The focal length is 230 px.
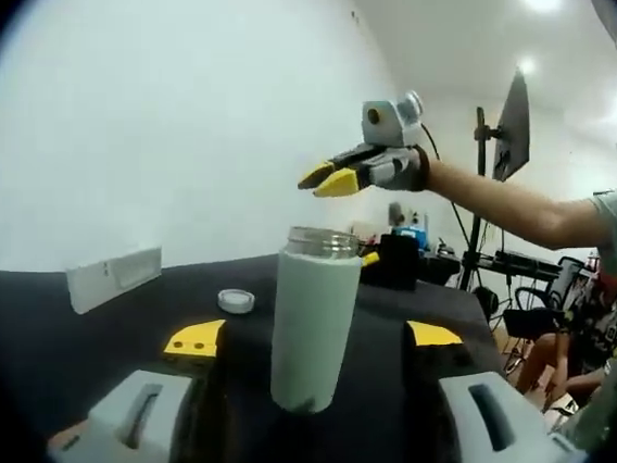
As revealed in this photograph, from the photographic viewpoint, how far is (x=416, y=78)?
1.798 metres

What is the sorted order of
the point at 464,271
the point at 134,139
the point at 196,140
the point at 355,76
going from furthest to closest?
the point at 355,76, the point at 464,271, the point at 196,140, the point at 134,139

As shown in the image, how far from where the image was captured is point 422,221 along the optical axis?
213.3 cm

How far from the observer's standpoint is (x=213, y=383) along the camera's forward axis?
0.217 ft

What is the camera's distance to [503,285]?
1.656 metres

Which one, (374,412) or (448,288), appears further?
(448,288)

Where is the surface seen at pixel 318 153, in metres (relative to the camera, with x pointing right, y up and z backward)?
(0.044, 0.341, -0.970)

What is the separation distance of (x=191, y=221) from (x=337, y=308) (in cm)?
50.2

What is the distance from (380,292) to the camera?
516mm

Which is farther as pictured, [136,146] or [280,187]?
[280,187]

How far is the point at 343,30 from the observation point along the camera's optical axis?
96.0 cm

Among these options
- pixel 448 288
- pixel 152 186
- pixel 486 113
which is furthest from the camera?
pixel 486 113

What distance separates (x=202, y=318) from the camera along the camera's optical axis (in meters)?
0.293

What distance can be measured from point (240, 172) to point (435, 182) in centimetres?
52.4

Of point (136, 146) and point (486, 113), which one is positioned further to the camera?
point (486, 113)

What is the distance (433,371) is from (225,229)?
25.09 inches

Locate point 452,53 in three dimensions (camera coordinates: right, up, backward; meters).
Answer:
(1.235, 1.540, -1.238)

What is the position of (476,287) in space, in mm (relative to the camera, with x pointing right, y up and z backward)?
(1649, -574, -1780)

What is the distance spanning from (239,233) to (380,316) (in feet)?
1.550

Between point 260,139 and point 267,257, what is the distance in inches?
15.19

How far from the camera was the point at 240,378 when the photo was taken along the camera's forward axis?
19.0cm

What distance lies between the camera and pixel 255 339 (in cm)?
27.1

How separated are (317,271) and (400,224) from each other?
7.608ft
